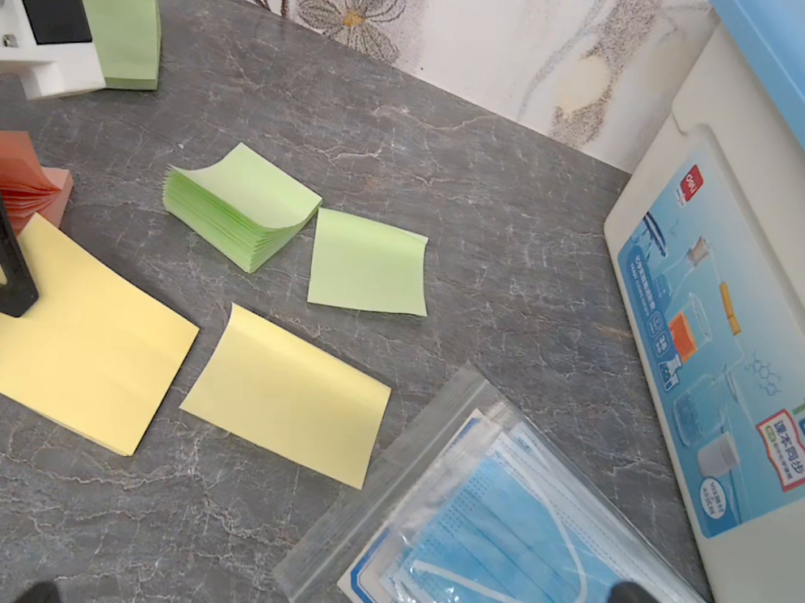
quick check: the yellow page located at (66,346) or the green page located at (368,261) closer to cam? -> The yellow page
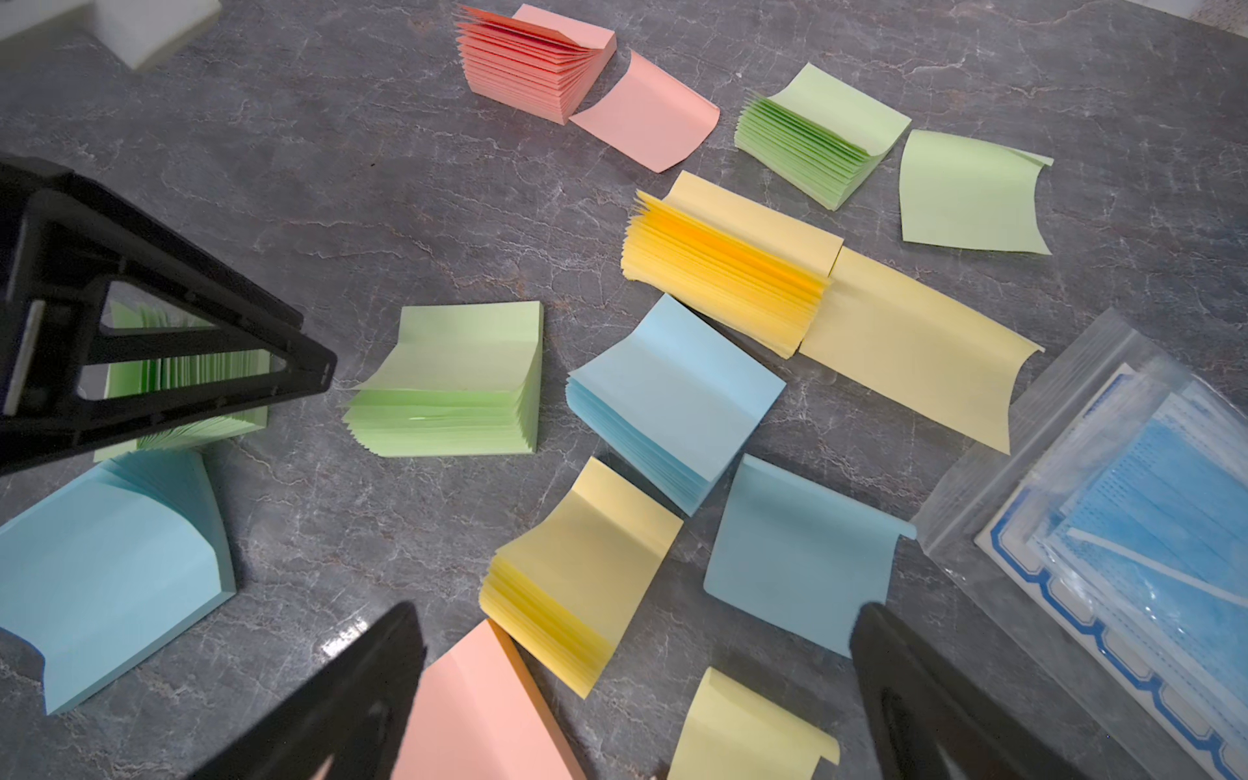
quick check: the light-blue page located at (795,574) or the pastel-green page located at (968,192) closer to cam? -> The light-blue page
